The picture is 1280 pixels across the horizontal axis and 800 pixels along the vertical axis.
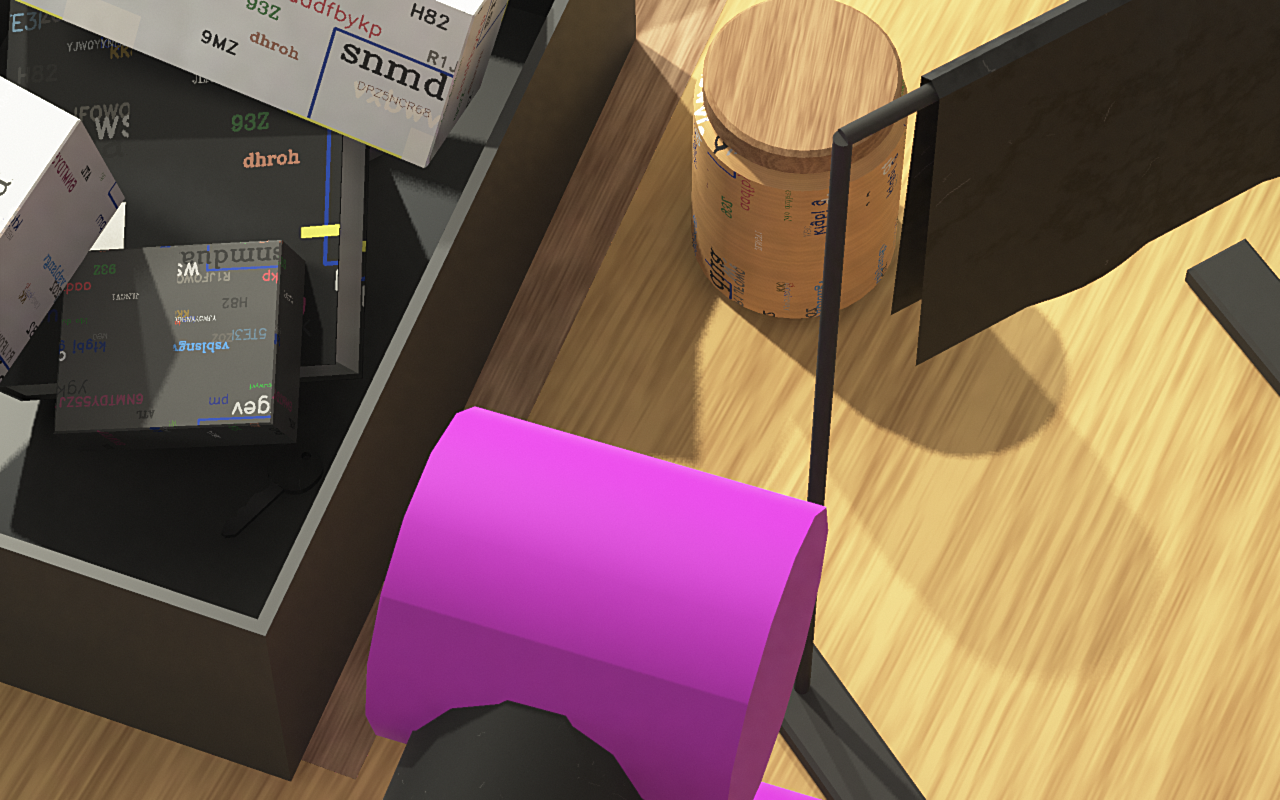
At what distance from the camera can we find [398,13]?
4.895 ft

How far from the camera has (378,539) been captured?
152.1 centimetres

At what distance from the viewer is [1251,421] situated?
5.215ft

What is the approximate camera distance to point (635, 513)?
107.4cm

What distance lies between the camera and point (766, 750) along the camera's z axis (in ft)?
3.699

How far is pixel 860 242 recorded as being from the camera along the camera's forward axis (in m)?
1.575

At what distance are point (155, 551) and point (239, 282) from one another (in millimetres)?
130

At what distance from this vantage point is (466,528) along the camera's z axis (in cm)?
107.1

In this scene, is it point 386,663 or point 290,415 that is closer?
point 386,663

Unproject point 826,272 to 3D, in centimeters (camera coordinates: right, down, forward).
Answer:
(6.0, -4.1, 125.9)

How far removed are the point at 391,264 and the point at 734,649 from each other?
1.960 feet

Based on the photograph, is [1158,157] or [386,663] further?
[1158,157]

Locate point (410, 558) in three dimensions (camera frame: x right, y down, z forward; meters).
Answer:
(-0.063, 0.044, 1.071)

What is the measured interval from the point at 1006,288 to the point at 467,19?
10.69 inches

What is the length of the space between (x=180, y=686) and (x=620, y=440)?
0.222m

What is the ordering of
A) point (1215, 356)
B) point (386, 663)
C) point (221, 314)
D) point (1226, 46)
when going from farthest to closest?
point (1215, 356)
point (221, 314)
point (1226, 46)
point (386, 663)

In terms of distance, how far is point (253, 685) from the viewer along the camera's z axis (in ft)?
4.733

